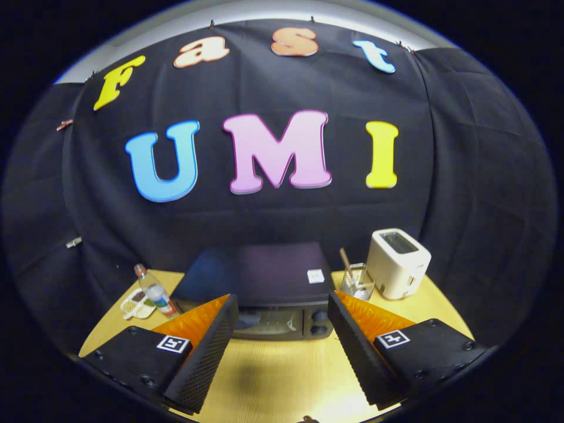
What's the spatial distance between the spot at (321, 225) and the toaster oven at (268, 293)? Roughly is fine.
471mm
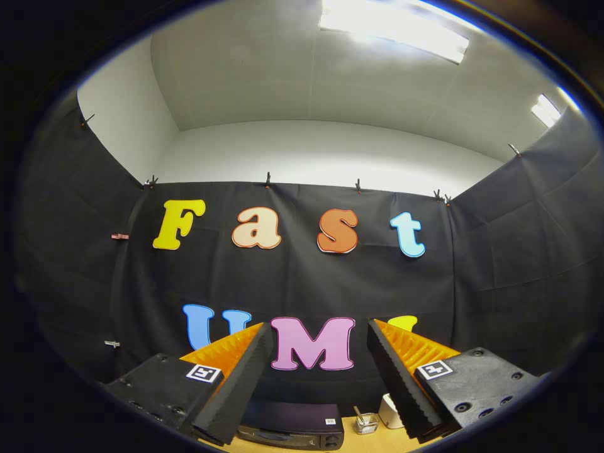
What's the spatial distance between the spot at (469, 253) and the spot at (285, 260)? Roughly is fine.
906mm
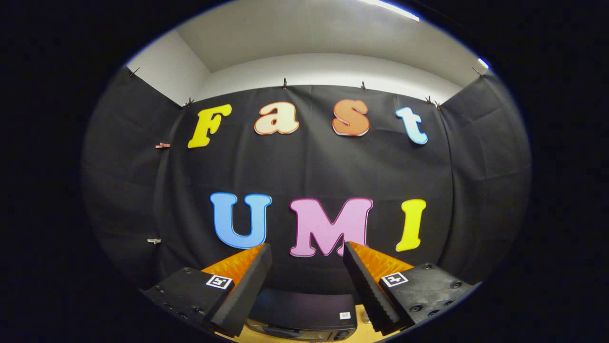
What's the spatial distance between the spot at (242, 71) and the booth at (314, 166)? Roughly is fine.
1386mm
